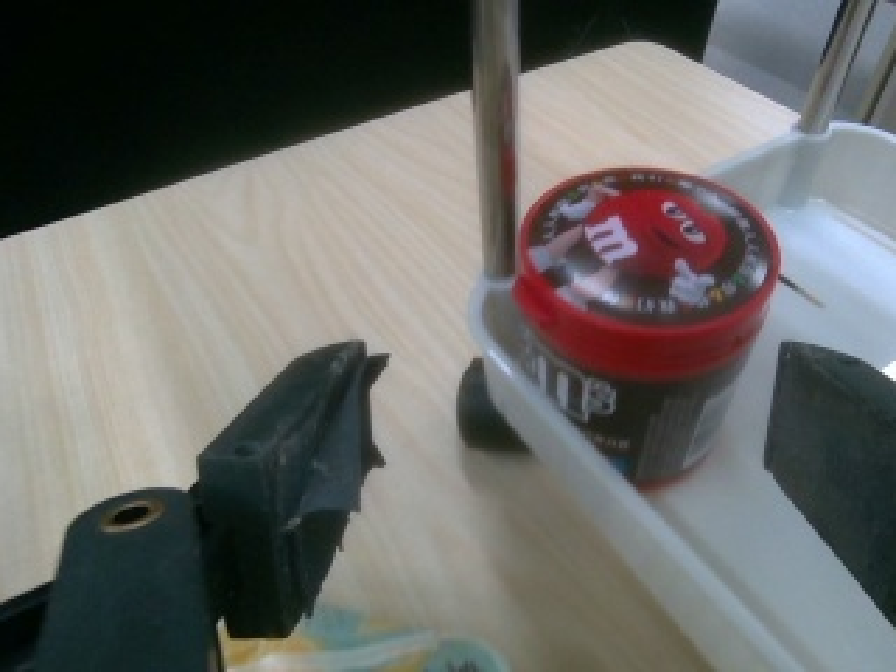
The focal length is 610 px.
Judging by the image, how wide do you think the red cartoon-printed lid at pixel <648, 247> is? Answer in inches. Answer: roughly 2.3 inches
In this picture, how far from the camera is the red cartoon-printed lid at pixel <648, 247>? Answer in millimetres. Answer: roughly 144 millimetres
